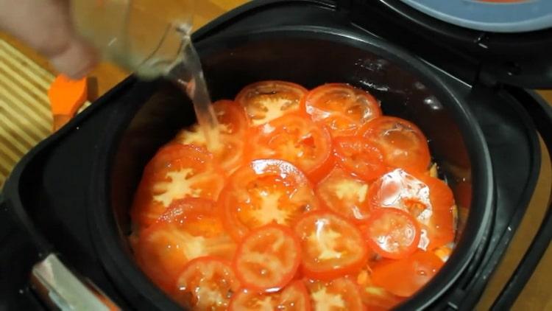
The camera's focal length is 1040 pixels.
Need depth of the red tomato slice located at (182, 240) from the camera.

63.3cm

